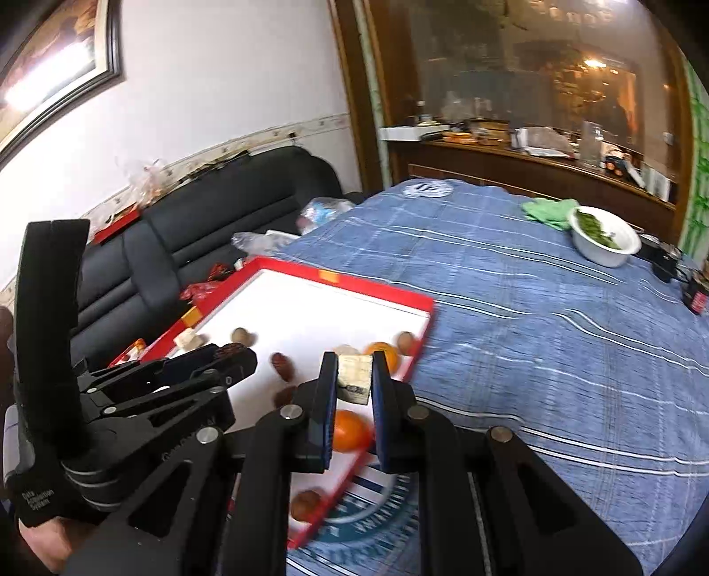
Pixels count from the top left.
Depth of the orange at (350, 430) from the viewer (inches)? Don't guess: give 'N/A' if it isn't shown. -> roughly 6.4 inches
